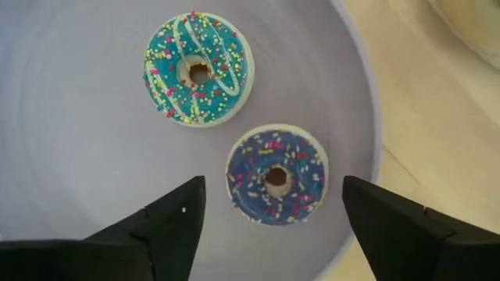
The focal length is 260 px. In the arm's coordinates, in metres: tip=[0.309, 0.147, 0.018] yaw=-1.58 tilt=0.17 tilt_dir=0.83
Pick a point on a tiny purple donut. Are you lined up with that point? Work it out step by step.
Tiny purple donut: at (276, 176)
Going straight down, the gripper lands at: (276, 187)
Error right in the image ≈ 0.000 m
Error up in the image ≈ 0.005 m
Image right, in the arm's axes = (cos(yaw), sin(yaw)) = (cos(-1.58), sin(-1.58)) = (-0.009, -1.000)
Image up, in the arm's axes = (-sin(yaw), cos(yaw)) = (1.000, -0.009)
Move = error right × image right + error up × image up = 0.000 × (-0.009, -1.000) + 0.005 × (1.000, -0.009) = (0.005, 0.000) m
Target = tip + move = (0.309, 0.147) + (0.005, 0.000) = (0.314, 0.147) m
Distance to move = √(0.005² + 0.000²) = 0.005 m
Lined up (within 0.02 m)? 0.005 < 0.02, so yes
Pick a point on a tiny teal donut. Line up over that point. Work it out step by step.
Tiny teal donut: at (198, 69)
Going straight down, the gripper lands at: (276, 187)
Error right in the image ≈ -0.034 m
Error up in the image ≈ 0.049 m
Image right, in the arm's axes = (cos(yaw), sin(yaw)) = (cos(-1.58), sin(-1.58)) = (-0.009, -1.000)
Image up, in the arm's axes = (-sin(yaw), cos(yaw)) = (1.000, -0.009)
Move = error right × image right + error up × image up = -0.034 × (-0.009, -1.000) + 0.049 × (1.000, -0.009) = (0.049, 0.034) m
Target = tip + move = (0.309, 0.147) + (0.049, 0.034) = (0.358, 0.181) m
Distance to move = √(0.049² + 0.034²) = 0.060 m
Lined up to begin with (within 0.02 m)? 0.060 ≥ 0.02, so no
